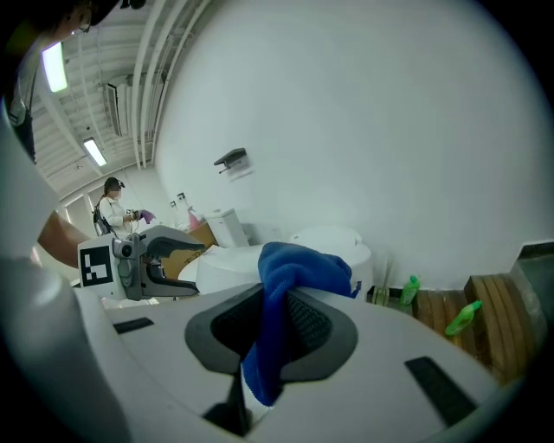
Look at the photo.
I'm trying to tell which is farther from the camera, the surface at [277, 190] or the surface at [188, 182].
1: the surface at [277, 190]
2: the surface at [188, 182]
2

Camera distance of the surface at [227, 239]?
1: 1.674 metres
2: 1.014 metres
2

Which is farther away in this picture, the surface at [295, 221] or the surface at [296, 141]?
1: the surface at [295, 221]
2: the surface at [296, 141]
1

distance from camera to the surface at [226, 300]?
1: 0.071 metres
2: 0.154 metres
1

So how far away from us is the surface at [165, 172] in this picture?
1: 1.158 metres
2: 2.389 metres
2

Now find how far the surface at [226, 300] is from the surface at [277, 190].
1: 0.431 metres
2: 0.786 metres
2

